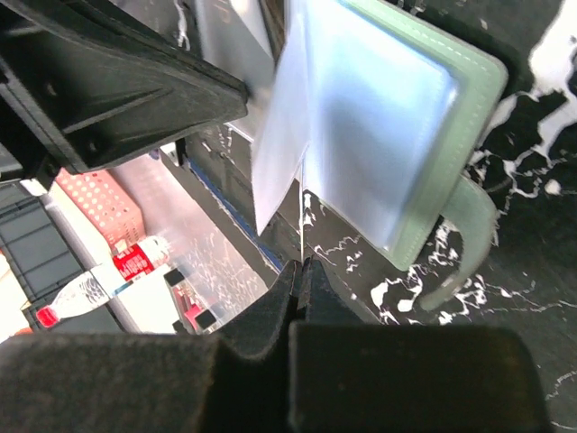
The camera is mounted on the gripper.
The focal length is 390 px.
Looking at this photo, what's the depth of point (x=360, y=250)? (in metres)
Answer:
I'd say 0.212m.
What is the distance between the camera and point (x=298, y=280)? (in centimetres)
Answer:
Roughly 11.5cm from the viewpoint.
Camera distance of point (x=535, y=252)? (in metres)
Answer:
It's 0.124m away.
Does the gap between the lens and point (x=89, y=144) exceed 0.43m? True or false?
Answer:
false
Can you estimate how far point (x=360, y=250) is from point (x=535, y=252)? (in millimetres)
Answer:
Looks like 98mm.
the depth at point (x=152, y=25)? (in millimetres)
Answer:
Somewhere near 282mm.
